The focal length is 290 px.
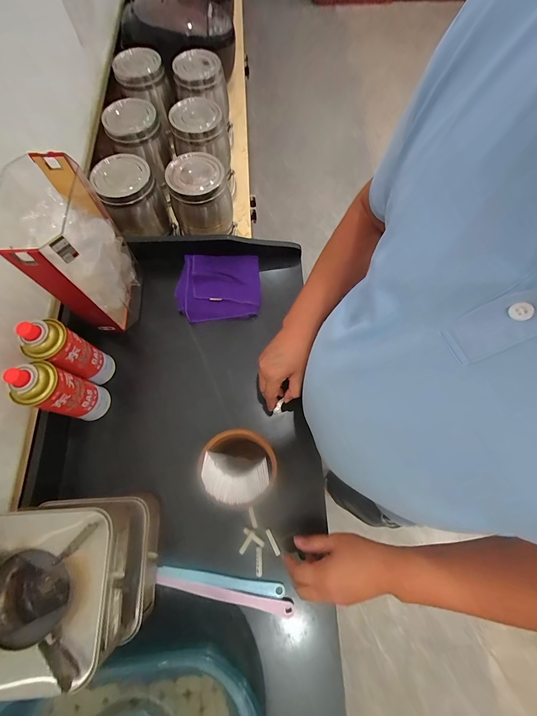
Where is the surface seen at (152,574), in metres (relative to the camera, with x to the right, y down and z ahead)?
(-0.183, 0.341, 0.458)

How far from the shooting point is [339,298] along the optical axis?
0.469 metres

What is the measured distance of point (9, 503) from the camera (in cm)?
44.3

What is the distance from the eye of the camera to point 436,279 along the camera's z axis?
0.703 ft

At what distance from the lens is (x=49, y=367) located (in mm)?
426

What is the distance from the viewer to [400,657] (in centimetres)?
105.3

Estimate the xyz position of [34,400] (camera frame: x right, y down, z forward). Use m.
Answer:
(-0.329, 0.060, 0.407)

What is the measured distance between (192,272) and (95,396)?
313mm

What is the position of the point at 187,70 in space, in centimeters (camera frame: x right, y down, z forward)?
(-22.3, -79.2, 79.7)

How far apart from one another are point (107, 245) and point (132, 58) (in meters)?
0.669

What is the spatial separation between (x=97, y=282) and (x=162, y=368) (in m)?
0.220

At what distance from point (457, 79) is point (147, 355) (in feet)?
1.997

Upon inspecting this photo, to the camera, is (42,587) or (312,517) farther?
(312,517)

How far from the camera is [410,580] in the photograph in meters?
0.350

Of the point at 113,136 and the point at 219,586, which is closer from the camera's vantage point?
the point at 219,586

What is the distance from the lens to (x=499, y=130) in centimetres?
17.1

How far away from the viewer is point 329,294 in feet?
1.533

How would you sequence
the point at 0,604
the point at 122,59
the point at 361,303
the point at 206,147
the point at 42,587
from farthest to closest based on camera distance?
the point at 122,59 → the point at 206,147 → the point at 42,587 → the point at 0,604 → the point at 361,303

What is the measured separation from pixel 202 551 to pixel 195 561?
1.8 centimetres

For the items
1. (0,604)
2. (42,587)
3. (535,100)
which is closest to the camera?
(535,100)

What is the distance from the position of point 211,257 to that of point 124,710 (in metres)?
0.751

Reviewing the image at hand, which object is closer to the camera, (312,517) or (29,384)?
(29,384)

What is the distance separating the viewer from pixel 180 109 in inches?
27.64
